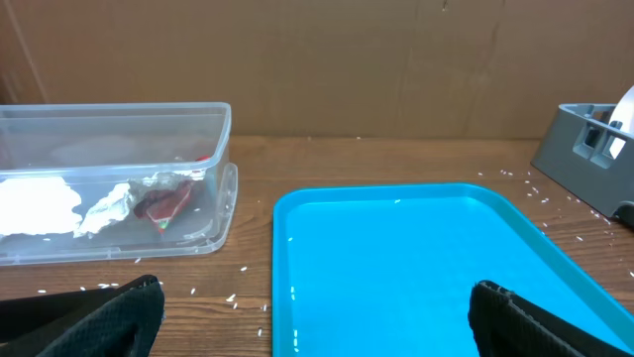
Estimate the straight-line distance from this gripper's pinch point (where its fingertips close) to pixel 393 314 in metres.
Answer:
0.214

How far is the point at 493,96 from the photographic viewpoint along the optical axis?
59.6cm

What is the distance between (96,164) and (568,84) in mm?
808

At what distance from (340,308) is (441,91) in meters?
0.457

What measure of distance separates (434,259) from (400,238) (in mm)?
43

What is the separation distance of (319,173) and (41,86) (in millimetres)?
519

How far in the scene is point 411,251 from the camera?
35.0 centimetres

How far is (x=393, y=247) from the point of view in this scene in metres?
0.354

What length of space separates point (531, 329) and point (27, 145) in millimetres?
572

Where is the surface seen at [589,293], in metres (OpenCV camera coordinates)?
(0.253, 0.106, 0.297)

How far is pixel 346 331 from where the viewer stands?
0.265 metres

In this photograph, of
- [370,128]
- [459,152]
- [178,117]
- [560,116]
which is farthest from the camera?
[370,128]

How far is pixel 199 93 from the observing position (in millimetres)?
574

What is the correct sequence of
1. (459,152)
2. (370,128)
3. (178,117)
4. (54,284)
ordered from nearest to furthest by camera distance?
(54,284)
(178,117)
(459,152)
(370,128)

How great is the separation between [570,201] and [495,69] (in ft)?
0.851

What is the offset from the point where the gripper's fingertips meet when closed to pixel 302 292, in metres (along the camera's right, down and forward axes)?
(-0.013, 0.070, 0.202)

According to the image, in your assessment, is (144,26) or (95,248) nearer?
(95,248)

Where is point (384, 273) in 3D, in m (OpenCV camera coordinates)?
(0.067, 0.094, 0.322)

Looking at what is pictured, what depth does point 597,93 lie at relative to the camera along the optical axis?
60.0 centimetres

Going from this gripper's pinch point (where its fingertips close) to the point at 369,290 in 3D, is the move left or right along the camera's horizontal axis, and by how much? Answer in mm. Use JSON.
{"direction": "right", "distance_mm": 49}

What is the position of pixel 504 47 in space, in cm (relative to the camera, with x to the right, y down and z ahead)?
(32.1, -22.7, 54.8)

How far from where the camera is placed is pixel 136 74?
21.87 inches

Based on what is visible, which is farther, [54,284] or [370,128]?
[370,128]

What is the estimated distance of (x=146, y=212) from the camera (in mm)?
330

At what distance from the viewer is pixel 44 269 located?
31.1 cm

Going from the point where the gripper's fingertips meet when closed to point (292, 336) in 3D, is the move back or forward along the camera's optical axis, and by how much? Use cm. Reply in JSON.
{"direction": "forward", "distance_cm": 16.3}

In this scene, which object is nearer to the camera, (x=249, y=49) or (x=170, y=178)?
(x=170, y=178)
